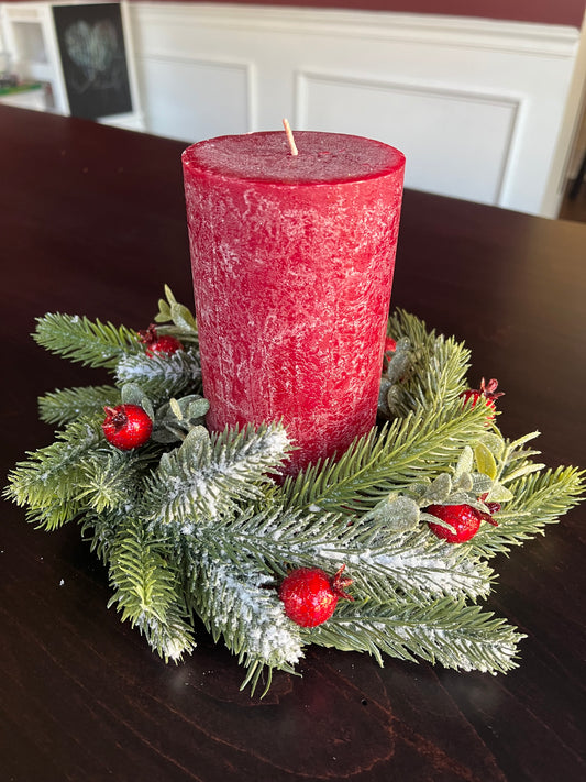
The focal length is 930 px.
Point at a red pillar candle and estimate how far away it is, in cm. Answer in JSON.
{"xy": [295, 281], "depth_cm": 34.7}
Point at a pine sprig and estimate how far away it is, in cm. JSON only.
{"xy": [354, 550], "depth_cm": 36.8}
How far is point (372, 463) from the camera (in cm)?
38.3
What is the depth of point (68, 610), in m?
0.38
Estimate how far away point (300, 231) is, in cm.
33.6
